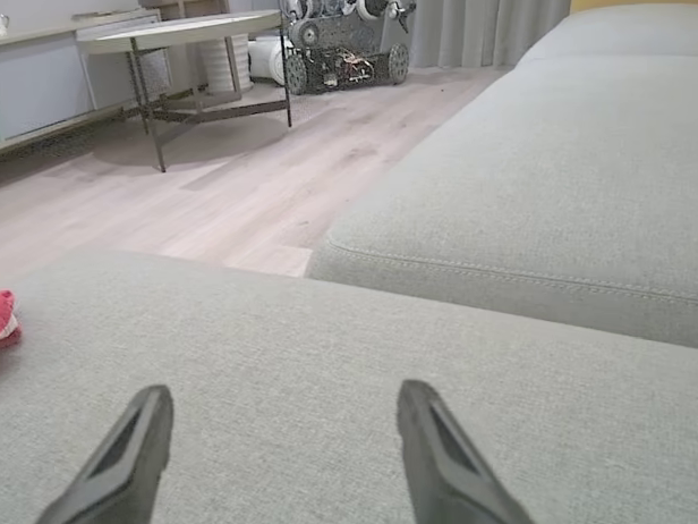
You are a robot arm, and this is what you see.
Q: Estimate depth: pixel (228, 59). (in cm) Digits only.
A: 333
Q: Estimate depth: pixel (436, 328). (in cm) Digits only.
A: 39
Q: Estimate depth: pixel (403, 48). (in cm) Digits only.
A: 343
